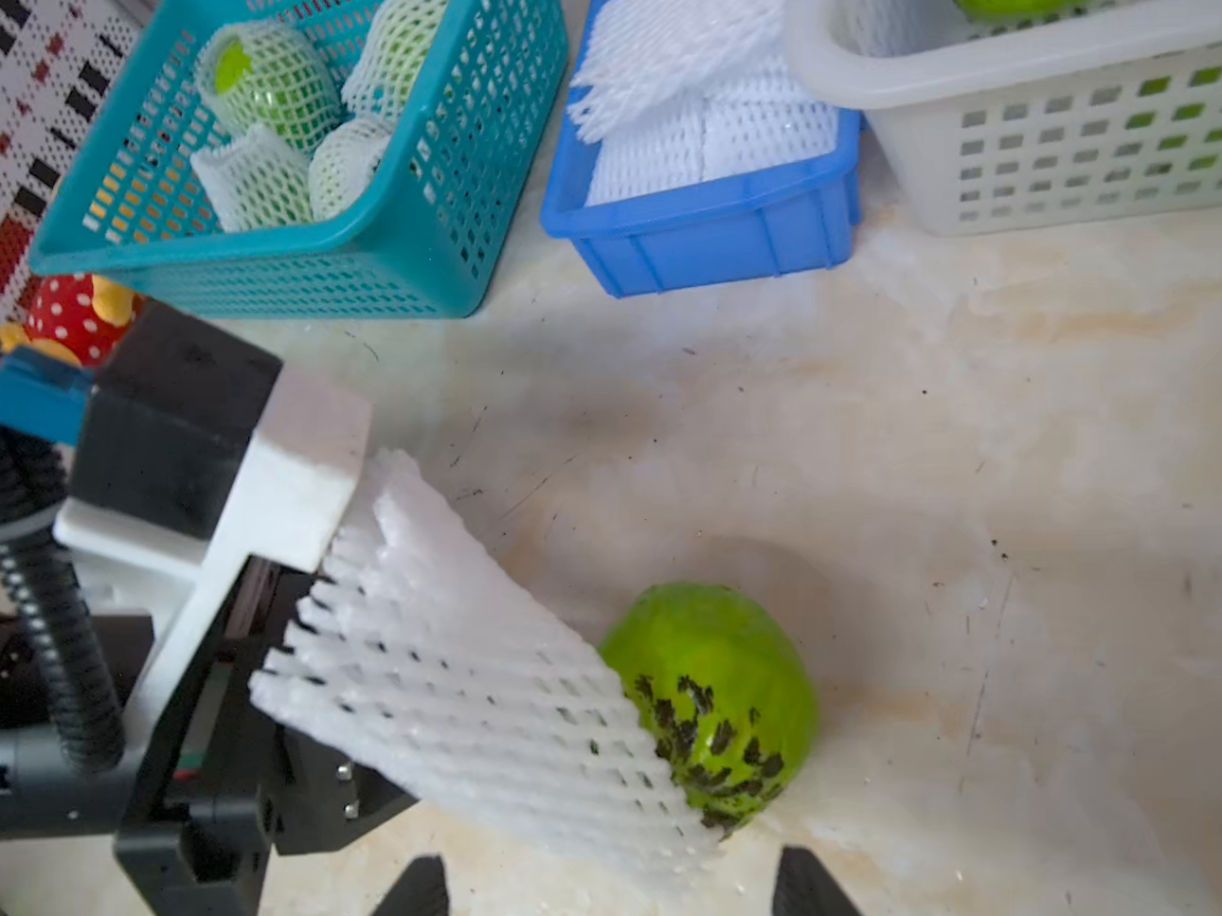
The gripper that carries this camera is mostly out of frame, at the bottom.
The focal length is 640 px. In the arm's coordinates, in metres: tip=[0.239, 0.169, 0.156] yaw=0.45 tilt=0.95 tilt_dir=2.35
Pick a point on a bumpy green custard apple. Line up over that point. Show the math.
Bumpy green custard apple: pixel (708, 663)
Where the gripper would land: (782, 869)
Gap right in the picture ≈ -0.005 m
Gap up in the picture ≈ 0.054 m
Picture right, in the arm's axes = (cos(yaw), sin(yaw)) = (cos(0.45), sin(0.45)) = (0.900, 0.435)
Picture up, in the arm's axes = (-sin(yaw), cos(yaw)) = (-0.435, 0.900)
Move = gap right * picture right + gap up * picture up = -0.005 * (0.900, 0.435) + 0.054 * (-0.435, 0.900) = (-0.028, 0.046) m
Goal = tip + move = (0.239, 0.169) + (-0.028, 0.046) = (0.211, 0.215) m
Distance to move = sqrt((-0.028)^2 + 0.046^2) = 0.054 m
Lined up already (within 0.02 m)? 0.054 >= 0.02, so no
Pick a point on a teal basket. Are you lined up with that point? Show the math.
Teal basket: pixel (404, 257)
Where the gripper would land: (782, 869)
Gap right in the picture ≈ -0.140 m
Gap up in the picture ≈ 0.250 m
Picture right, in the arm's axes = (cos(yaw), sin(yaw)) = (cos(0.45), sin(0.45)) = (0.900, 0.435)
Picture up, in the arm's axes = (-sin(yaw), cos(yaw)) = (-0.435, 0.900)
Move = gap right * picture right + gap up * picture up = -0.140 * (0.900, 0.435) + 0.250 * (-0.435, 0.900) = (-0.235, 0.164) m
Goal = tip + move = (0.239, 0.169) + (-0.235, 0.164) = (0.004, 0.333) m
Distance to move = sqrt((-0.235)^2 + 0.164^2) = 0.287 m
Lined up (within 0.02 m)? 0.287 >= 0.02, so no
